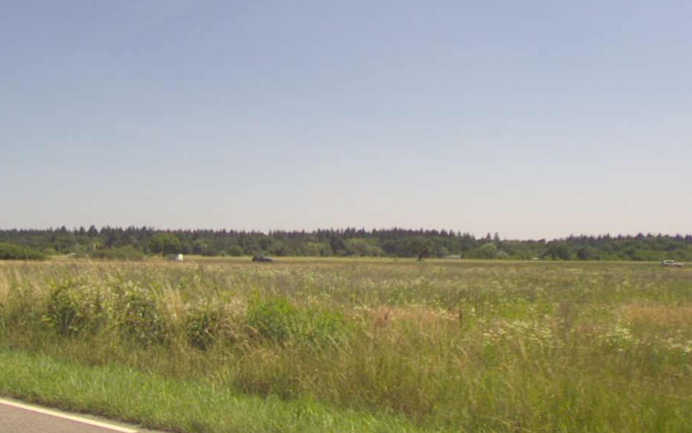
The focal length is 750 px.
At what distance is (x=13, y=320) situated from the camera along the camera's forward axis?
11.0m

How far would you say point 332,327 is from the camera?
34.0ft

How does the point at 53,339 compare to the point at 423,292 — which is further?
the point at 423,292

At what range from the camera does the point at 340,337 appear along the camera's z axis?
405 inches

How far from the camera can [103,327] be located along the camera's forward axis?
10.2m

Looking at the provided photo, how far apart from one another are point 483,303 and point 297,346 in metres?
21.3

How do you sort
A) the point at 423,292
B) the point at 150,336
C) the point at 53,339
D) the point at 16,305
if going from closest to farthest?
the point at 150,336 → the point at 53,339 → the point at 16,305 → the point at 423,292

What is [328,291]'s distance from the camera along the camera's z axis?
28277mm

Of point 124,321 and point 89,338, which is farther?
point 124,321

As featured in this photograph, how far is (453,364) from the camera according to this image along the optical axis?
35.6ft

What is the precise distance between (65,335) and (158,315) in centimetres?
165

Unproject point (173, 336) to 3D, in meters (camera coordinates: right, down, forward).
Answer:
(-2.37, 1.62, 10.14)

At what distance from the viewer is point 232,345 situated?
10.2 m

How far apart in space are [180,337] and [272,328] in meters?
1.40

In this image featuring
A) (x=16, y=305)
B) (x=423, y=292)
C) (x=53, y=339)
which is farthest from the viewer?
(x=423, y=292)

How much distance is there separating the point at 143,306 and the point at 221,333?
9.88 ft

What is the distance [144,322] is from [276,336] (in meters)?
1.92

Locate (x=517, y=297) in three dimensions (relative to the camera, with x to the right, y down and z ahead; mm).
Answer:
(6475, 3086, 31311)

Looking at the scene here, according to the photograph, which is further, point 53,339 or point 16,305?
point 16,305

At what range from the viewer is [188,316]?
10848 mm

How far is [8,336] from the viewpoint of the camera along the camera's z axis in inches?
418

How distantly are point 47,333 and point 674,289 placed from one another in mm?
33996

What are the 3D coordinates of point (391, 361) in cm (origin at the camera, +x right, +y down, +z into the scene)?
(66, 219, 1209)
